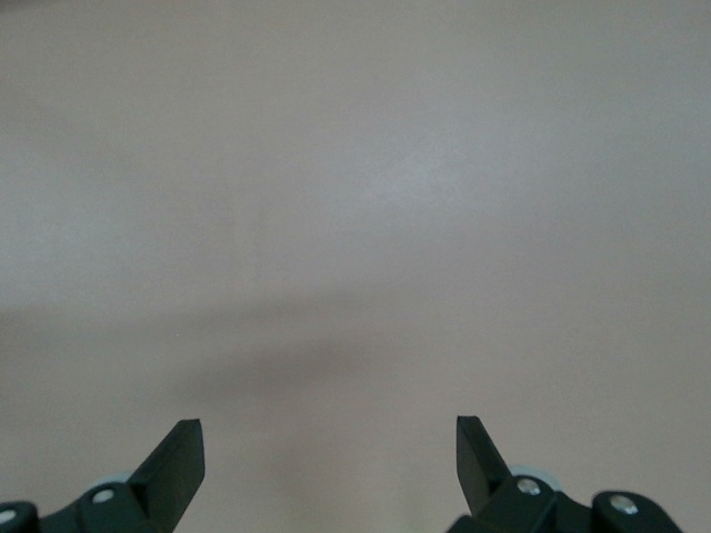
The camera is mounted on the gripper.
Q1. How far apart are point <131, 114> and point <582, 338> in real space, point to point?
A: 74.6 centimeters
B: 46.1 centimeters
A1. A

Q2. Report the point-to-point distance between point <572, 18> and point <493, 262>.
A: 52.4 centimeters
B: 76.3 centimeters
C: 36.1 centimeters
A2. C

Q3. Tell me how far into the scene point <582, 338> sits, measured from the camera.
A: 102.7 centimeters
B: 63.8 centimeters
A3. B

